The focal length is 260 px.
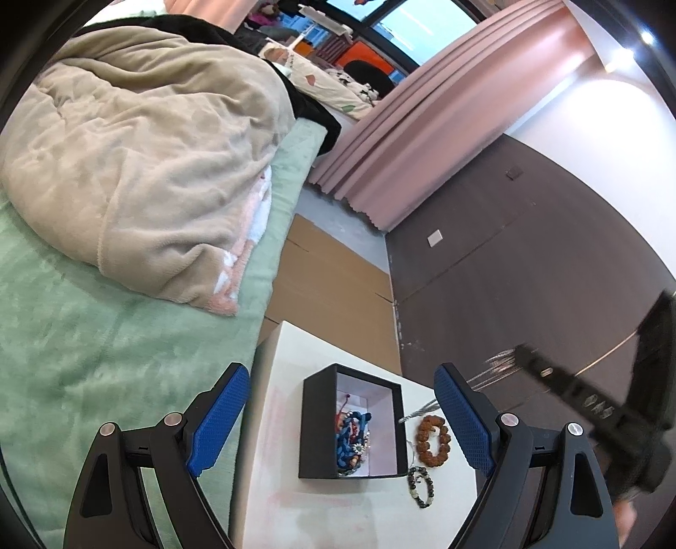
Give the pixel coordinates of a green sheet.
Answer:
(85, 338)

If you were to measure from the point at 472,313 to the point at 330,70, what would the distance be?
66.88 inches

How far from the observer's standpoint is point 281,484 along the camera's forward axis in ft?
0.641

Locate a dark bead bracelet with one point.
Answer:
(421,486)

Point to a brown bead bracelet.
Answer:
[431,437]

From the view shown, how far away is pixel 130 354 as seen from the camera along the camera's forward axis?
0.172 metres

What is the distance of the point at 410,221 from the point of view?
1.694m

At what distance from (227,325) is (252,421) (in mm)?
105

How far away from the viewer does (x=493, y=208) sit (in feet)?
3.626

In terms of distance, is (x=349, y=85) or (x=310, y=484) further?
(x=349, y=85)

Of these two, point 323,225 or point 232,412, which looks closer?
point 232,412

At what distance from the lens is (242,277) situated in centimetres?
31.3

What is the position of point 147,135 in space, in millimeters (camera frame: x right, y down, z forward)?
(-248, -203, 218)

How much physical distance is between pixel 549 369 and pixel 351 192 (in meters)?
1.626

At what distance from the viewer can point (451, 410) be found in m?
0.088

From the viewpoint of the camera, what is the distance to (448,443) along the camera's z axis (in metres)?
0.385

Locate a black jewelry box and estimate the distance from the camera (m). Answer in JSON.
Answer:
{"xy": [311, 427], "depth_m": 0.234}

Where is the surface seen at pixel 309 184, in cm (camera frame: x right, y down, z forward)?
(-20.3, -71.3, 159.1)

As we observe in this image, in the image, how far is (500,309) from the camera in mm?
868

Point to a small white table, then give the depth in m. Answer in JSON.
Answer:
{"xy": [292, 507], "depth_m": 0.185}

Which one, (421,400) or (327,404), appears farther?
(421,400)

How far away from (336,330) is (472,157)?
1.381 metres
